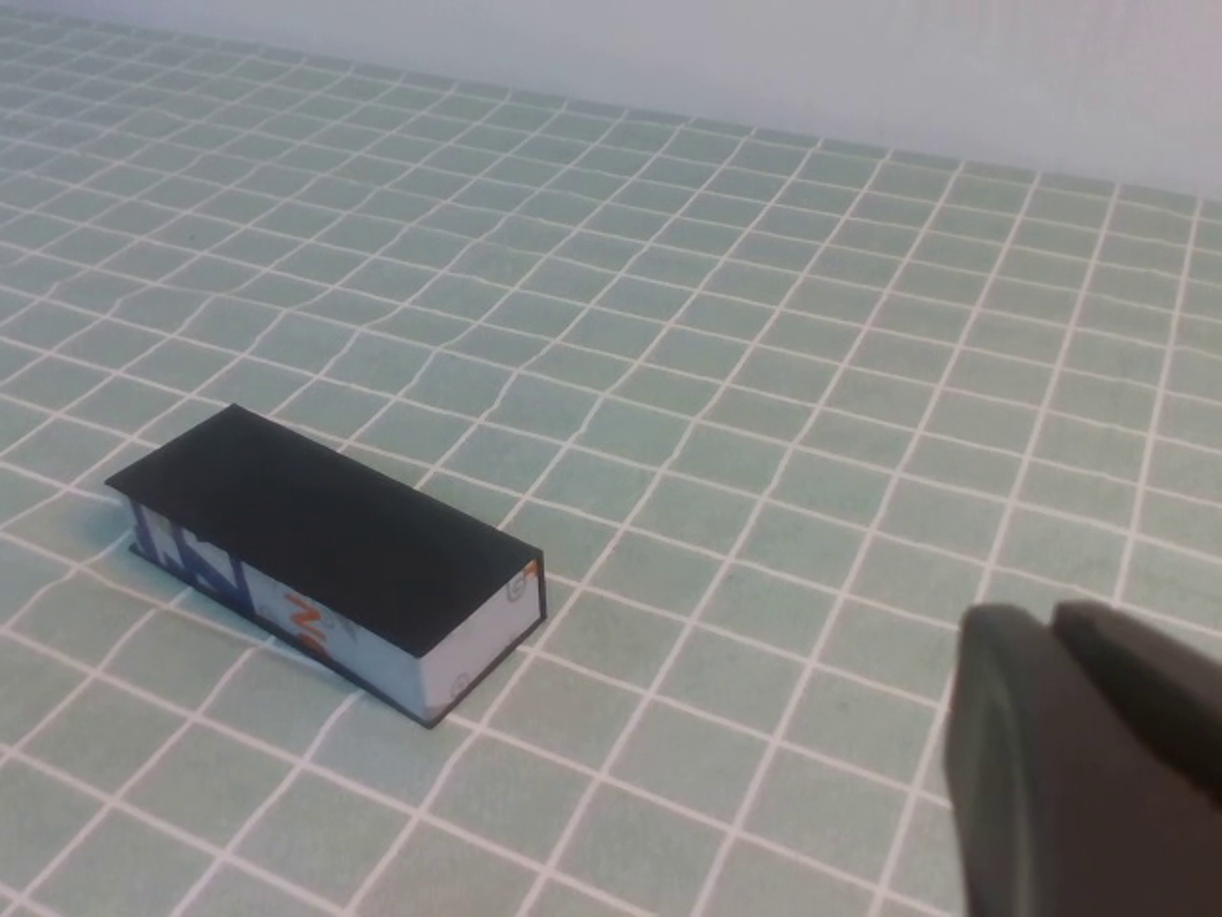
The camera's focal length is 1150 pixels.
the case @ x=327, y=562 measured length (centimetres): 17.3
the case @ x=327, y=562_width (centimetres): 7.6
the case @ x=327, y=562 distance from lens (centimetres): 44.1
